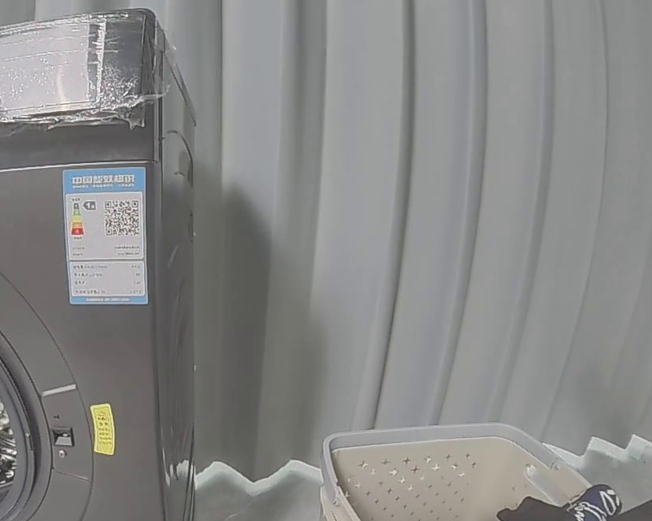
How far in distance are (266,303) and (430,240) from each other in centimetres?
40.6

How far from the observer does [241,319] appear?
35.16 inches

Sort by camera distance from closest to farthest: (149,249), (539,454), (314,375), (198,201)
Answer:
(149,249), (539,454), (198,201), (314,375)

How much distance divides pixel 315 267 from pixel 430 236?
274 millimetres

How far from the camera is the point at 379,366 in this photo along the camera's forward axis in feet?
3.177

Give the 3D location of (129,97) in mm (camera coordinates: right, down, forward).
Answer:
(-138, -127, 283)

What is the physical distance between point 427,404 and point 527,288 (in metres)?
0.386

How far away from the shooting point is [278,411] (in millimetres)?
940

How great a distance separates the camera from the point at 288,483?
3.199 feet

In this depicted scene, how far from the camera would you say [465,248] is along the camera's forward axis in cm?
96.8

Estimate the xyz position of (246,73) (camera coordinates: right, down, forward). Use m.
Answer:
(-0.147, -0.392, 0.843)

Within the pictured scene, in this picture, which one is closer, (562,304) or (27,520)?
(27,520)

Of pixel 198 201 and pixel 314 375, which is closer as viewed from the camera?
pixel 198 201

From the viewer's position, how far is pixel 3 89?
260 mm

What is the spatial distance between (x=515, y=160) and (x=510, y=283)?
0.959ft

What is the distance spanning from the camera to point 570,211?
3.521 feet

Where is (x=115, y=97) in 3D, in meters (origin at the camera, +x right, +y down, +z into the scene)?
(-0.148, -0.128, 0.280)

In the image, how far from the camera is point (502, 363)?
1.047m

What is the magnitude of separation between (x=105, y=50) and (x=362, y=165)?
68.6 centimetres

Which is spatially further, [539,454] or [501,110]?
[501,110]

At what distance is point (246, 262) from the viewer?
87.8 cm

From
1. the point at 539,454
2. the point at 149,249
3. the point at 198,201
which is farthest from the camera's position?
the point at 198,201

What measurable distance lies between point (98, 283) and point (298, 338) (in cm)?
68.5
